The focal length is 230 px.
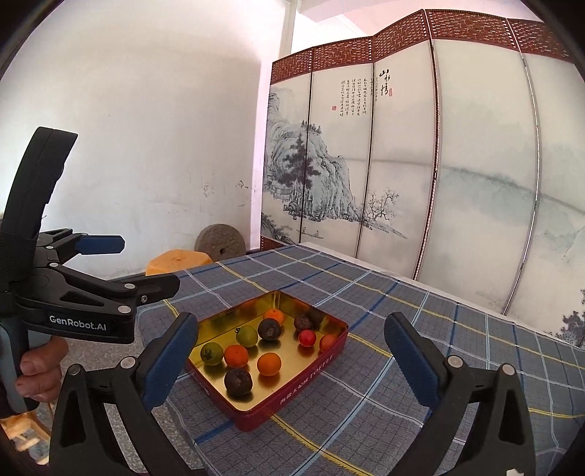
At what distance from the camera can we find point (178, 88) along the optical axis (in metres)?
1.22

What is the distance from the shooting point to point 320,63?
1224 millimetres

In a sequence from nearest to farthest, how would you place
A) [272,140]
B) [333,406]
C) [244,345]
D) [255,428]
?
1. [255,428]
2. [333,406]
3. [244,345]
4. [272,140]

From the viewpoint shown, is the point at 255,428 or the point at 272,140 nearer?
the point at 255,428

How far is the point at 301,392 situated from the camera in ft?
0.88

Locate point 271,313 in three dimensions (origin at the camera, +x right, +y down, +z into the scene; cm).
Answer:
(-3.6, 11.8, 39.9)

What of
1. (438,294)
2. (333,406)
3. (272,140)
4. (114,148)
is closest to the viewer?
(333,406)

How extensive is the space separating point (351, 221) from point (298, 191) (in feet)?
1.62

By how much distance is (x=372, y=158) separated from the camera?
3.859ft

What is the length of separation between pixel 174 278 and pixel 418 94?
3.969 feet

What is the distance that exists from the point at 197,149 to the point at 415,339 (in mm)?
1824

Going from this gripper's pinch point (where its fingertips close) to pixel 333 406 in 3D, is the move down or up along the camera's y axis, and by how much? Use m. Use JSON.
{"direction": "down", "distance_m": 0.173}

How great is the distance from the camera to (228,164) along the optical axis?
1.75m

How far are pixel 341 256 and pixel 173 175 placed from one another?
1.38 meters

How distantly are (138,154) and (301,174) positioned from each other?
121.6 cm

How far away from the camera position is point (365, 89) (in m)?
1.08

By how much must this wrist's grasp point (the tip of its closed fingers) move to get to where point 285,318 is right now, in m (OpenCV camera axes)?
(-0.013, 0.101, 0.305)

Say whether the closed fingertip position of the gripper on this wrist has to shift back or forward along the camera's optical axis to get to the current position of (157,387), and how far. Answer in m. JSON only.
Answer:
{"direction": "back", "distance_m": 0.070}

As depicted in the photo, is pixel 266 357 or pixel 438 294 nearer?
pixel 266 357

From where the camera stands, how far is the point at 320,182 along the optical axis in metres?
1.48

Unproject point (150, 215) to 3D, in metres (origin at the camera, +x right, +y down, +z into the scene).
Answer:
(-1.044, -0.251, 1.420)

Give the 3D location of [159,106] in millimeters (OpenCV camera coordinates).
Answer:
(-959, -1039, 1188)

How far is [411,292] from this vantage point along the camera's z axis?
22.51 inches

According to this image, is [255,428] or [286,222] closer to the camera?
[255,428]

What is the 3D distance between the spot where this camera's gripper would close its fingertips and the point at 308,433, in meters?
0.20

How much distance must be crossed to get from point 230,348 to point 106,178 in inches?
61.62

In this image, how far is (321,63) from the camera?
1.22 meters
